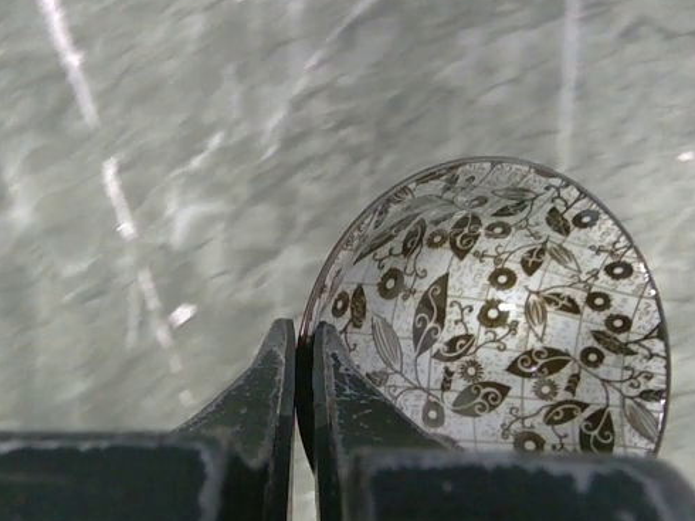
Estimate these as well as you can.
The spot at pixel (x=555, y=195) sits 172 mm from the camera.
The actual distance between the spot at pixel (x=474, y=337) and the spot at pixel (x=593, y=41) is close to 123 mm.
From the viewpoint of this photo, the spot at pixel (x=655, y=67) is 220 mm away.
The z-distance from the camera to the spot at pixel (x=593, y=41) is 218 mm.
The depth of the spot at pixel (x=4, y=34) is 198 mm.
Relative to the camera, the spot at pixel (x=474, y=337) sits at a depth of 195 mm.
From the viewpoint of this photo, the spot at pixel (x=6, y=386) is 198 mm away.
